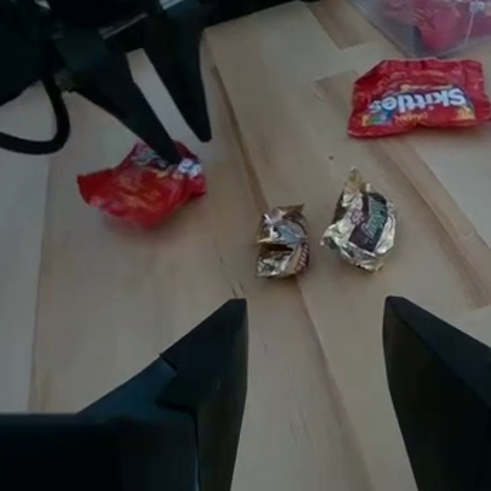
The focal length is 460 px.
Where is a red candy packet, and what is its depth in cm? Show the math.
Location: (138, 192)
Edges: (102, 209), (194, 156)
Apparent size = √((194 - 102)² + (209 - 156)²) = 106 px
Physical size ≈ 6.3 cm
Depth = focal length × physical size / apparent size = 460 × 6.3 / 106 = 27.3 cm
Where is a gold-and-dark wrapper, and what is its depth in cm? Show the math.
Location: (359, 234)
Edges: (337, 209), (394, 234)
Apparent size = √((394 - 337)² + (234 - 209)²) = 62 px
Physical size ≈ 3.0 cm
Depth = focal length × physical size / apparent size = 460 × 3.0 / 62 = 22.3 cm
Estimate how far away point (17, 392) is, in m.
0.220
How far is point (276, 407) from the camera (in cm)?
19.2
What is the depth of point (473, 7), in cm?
31.9
